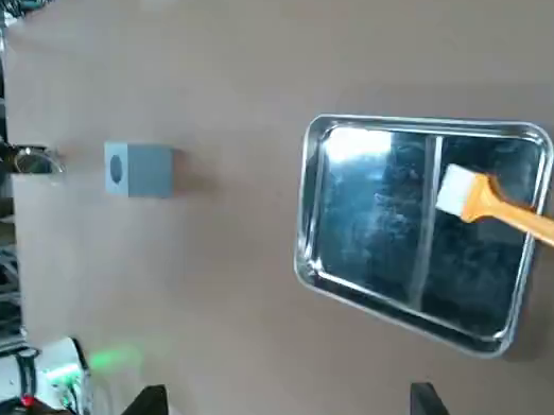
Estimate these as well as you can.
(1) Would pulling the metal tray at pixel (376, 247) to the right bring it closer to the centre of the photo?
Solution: no
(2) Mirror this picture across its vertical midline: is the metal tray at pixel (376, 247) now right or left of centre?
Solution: left
